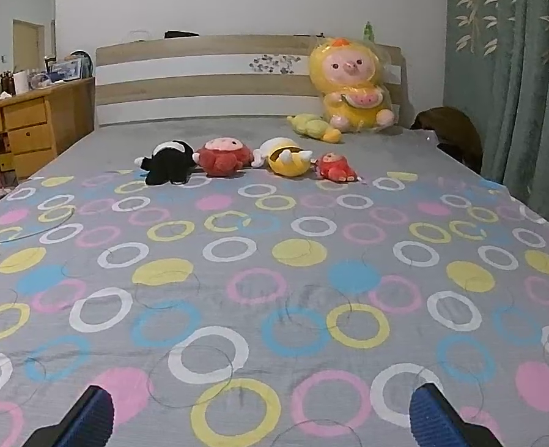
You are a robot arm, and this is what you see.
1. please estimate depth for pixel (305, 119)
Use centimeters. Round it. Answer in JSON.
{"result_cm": 169}
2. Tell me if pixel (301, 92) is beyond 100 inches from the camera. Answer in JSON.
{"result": false}
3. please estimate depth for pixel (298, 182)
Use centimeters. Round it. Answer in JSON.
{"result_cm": 113}
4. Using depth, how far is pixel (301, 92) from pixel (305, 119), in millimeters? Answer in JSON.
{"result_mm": 425}
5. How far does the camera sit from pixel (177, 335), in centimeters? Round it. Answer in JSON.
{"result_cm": 51}
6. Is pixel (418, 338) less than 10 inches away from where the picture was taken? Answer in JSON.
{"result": false}
